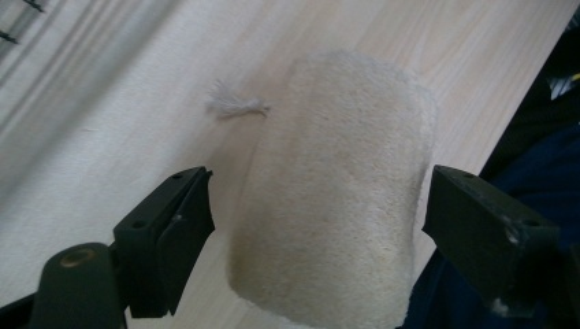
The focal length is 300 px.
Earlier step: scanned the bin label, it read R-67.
what depth is the surface at (x=326, y=188) at
In m, please. 0.084 meters
Camera-to-surface at (x=320, y=73) range, in m? 0.088 meters
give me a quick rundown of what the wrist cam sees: A beige, rough-textured pad with rounded corners lies on a pale wood-grain surface, between two black gripper fingers. A small frayed bit of light string is next to the pad. Dark blue and black material shows along the right edge.
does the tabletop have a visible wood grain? Yes, it does
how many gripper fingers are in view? Two
Need depth of the loofah at (x=334, y=199) from the camera. In m, please. 0.084 meters
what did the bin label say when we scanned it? R-67
distance from the surface at (x=320, y=73) to the loofah at (x=334, y=199), in m? 0.037 meters
